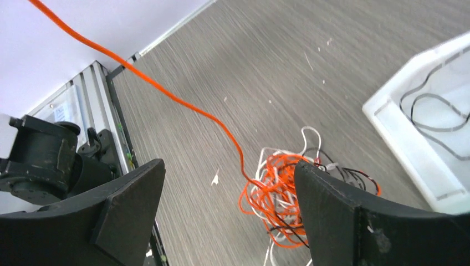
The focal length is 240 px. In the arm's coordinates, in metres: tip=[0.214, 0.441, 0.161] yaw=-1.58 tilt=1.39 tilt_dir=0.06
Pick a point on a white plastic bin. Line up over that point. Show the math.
White plastic bin: pixel (433, 76)
Spot straight below the gripper: (272, 209)
Error right in the picture: about 0.163 m
Error up in the picture: about 0.092 m
Picture right, in the arm's axes = (cos(yaw), sin(yaw)) = (cos(-1.58), sin(-1.58)) = (-0.009, -1.000)
Picture up, in the arm's axes = (-sin(yaw), cos(yaw)) = (1.000, -0.009)
Move = error right * picture right + error up * picture up = 0.163 * (-0.009, -1.000) + 0.092 * (1.000, -0.009) = (0.091, -0.164) m
New position = tip + move = (0.214, 0.441) + (0.091, -0.164) = (0.305, 0.277) m
Distance to move = sqrt(0.091^2 + (-0.164)^2) = 0.188 m
Lined up before the move (within 0.02 m)? 0.188 >= 0.02, so no
